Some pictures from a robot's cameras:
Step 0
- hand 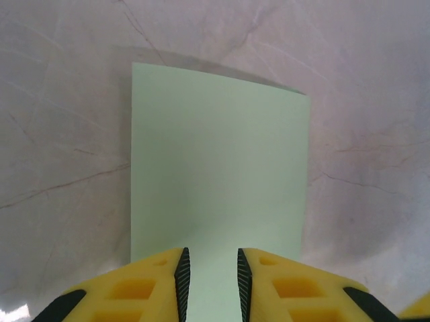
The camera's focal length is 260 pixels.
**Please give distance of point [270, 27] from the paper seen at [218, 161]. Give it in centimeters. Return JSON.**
{"result_cm": 7.1}

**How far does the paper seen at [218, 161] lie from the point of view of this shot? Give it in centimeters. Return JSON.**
{"result_cm": 11.8}

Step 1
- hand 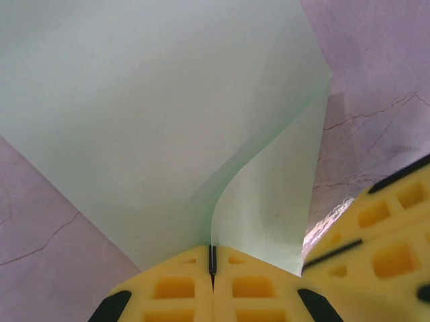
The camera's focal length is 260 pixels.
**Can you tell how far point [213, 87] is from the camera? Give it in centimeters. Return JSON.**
{"result_cm": 8.5}

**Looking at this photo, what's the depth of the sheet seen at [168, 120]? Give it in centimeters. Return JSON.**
{"result_cm": 8.1}

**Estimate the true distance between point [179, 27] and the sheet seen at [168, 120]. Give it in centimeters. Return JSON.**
{"result_cm": 2.8}

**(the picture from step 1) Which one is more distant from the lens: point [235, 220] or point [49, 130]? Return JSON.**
{"result": "point [235, 220]"}

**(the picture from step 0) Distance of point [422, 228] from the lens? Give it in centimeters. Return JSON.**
{"result_cm": 23.3}

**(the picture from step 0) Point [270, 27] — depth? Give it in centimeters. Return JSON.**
{"result_cm": 12.8}

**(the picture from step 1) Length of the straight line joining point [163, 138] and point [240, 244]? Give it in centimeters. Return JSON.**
{"result_cm": 4.9}

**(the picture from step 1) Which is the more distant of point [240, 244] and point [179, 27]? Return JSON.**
{"result": "point [240, 244]"}

